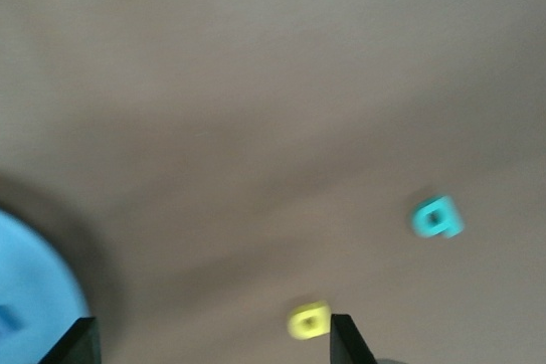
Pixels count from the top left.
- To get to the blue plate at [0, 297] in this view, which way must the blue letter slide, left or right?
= left
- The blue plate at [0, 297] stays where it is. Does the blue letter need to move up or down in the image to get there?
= down
